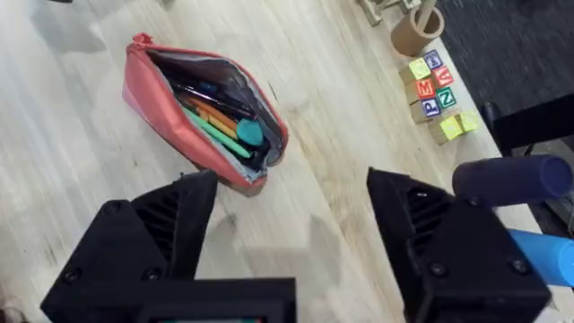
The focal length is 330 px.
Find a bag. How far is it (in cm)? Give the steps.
Location: (171, 117)
Endpoints: (126, 52), (281, 158)
Span in pixels = √((281 - 126)² + (158 - 52)²) = 188 px
Actual span ≈ 21.8 cm
Depth = focal length × actual span / span in pixels = 330 × 21.8 / 188 = 38.3 cm
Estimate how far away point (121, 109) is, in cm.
43.3
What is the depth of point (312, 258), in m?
0.455
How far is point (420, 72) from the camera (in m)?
0.509
